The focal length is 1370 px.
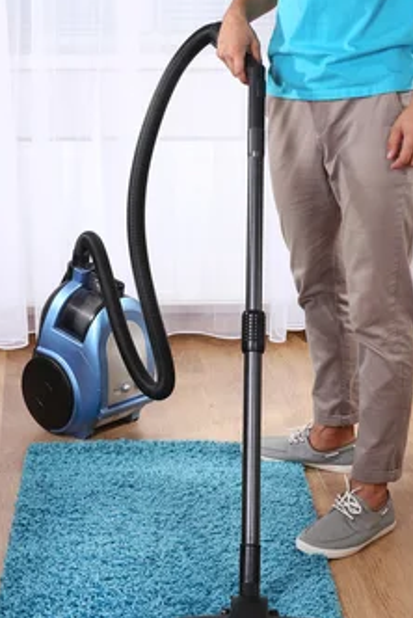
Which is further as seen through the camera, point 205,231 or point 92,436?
point 205,231

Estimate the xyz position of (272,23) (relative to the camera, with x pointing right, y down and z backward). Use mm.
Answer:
(180, -776, -3700)

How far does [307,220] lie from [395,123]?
1.15 feet

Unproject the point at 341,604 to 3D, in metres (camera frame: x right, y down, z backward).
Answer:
(0.23, 0.50, -2.40)

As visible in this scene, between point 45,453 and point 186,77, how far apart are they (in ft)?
3.96

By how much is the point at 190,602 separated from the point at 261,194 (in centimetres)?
71

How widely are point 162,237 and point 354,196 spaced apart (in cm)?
138

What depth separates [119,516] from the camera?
272cm

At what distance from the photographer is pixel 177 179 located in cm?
377

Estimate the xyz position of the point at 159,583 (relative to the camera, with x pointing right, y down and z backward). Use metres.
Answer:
(-0.08, 0.48, -2.44)

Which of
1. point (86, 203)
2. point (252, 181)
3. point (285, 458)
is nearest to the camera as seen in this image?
point (252, 181)

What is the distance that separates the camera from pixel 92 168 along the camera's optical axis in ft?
12.2

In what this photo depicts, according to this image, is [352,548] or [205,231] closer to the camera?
[352,548]

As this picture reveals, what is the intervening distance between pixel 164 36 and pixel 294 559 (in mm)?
1677

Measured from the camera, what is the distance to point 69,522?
8.83 feet

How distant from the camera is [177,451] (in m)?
3.06

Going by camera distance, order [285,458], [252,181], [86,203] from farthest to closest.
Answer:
[86,203] > [285,458] > [252,181]

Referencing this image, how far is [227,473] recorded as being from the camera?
2935mm

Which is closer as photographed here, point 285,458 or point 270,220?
point 285,458

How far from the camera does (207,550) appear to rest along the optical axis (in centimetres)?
257

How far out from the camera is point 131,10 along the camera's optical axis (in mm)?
3593

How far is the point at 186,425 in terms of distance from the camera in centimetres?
325

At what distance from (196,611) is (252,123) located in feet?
2.70
